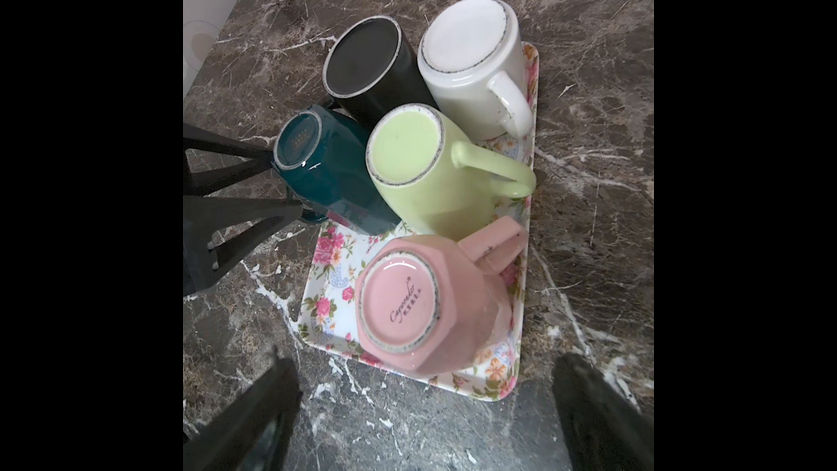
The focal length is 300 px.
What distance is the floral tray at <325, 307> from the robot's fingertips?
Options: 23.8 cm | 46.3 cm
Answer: 23.8 cm
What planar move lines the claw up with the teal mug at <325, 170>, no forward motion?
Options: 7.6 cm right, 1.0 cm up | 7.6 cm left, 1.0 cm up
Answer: 7.6 cm left, 1.0 cm up
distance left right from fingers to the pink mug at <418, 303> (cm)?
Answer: 0.5 cm left
